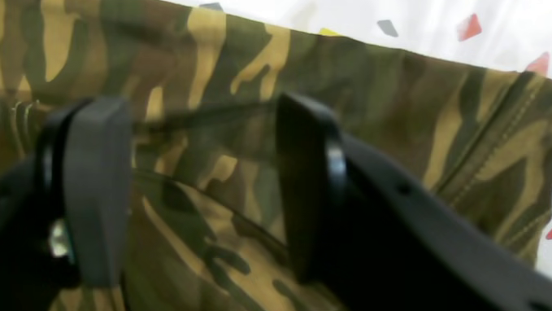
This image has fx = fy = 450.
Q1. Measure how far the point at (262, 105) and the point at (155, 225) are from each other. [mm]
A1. approx. 62 mm

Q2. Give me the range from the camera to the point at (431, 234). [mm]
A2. approx. 70 mm

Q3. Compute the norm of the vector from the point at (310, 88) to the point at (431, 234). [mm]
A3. approx. 102 mm

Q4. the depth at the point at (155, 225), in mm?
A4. approx. 171 mm

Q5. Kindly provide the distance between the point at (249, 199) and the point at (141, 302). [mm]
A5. approx. 59 mm

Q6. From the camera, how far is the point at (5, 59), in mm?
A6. approx. 163 mm

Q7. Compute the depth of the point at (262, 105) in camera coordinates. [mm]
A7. approx. 167 mm

